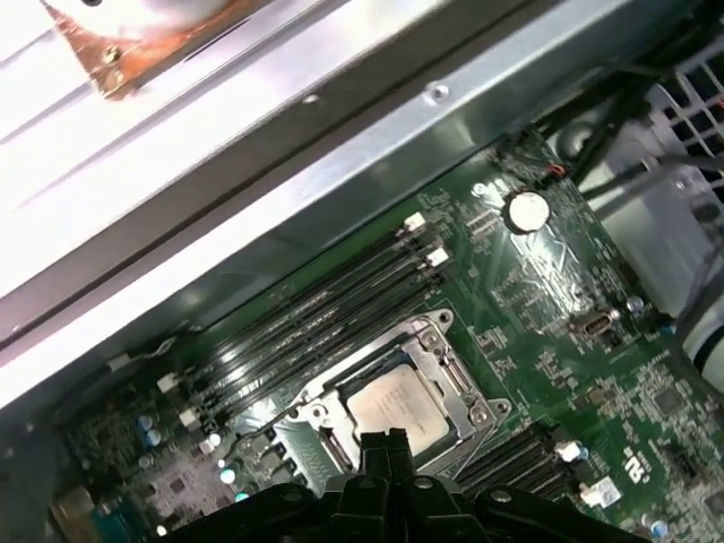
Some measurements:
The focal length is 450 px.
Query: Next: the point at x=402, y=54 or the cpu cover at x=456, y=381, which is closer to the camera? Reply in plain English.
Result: The point at x=402, y=54 is nearer.
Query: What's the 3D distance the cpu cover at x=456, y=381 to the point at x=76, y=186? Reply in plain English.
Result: Looks like 247 millimeters.
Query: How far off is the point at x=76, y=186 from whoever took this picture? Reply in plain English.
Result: Its depth is about 267 millimeters.
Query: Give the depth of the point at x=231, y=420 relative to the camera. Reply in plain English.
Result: Its depth is about 237 millimeters.
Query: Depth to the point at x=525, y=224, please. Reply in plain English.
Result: Approximately 230 millimeters.
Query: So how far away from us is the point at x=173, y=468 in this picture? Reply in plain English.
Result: 238 millimeters or so.
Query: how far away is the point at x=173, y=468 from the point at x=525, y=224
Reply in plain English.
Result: The distance is about 226 millimeters.
